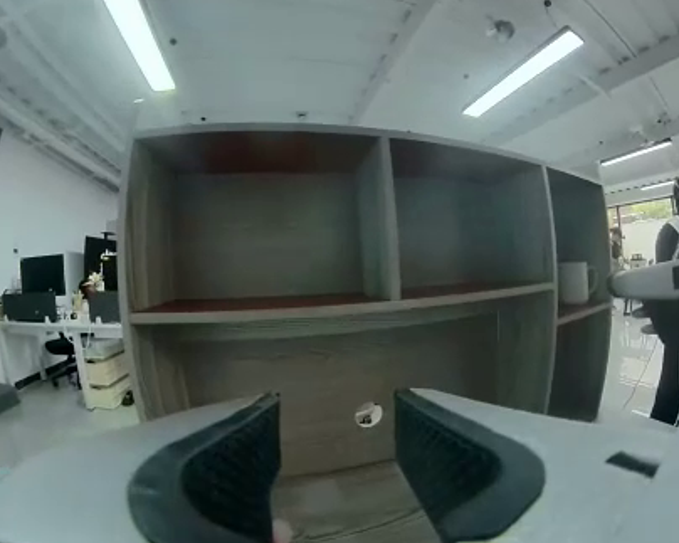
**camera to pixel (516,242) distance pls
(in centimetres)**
About 43.1 cm.

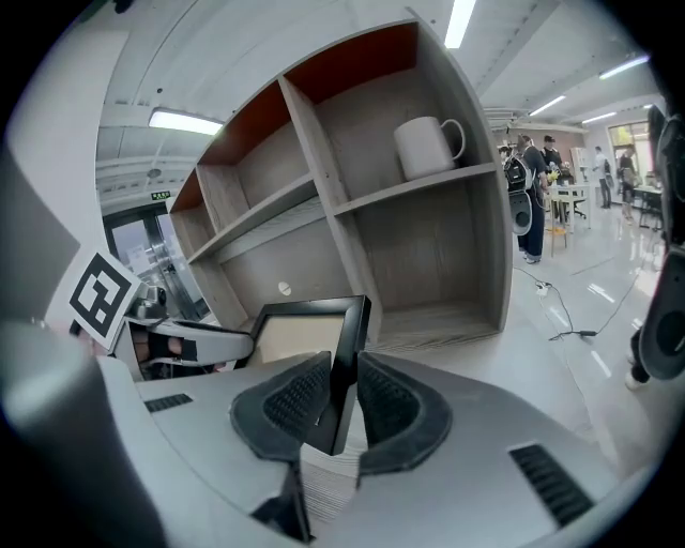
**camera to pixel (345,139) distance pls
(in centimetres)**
About 29.5 cm.

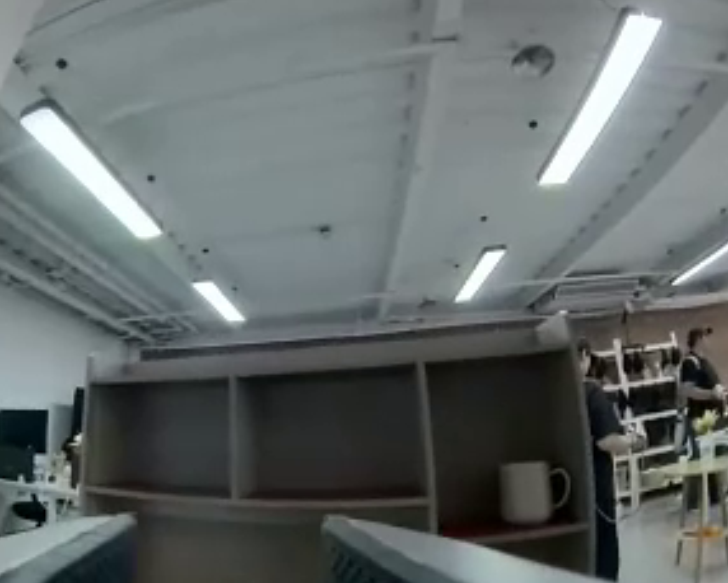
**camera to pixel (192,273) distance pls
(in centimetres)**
About 357.1 cm.

